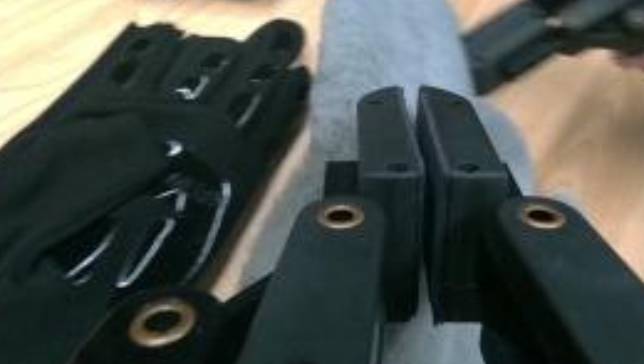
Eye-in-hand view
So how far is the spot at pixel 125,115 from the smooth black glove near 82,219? Approx. 4.8 cm
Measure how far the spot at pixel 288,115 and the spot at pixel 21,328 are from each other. Approx. 13.5 cm
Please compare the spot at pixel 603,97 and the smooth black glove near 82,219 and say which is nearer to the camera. The smooth black glove near 82,219
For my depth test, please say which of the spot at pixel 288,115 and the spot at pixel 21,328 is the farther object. The spot at pixel 288,115
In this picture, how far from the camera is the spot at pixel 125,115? Approx. 23.9 cm
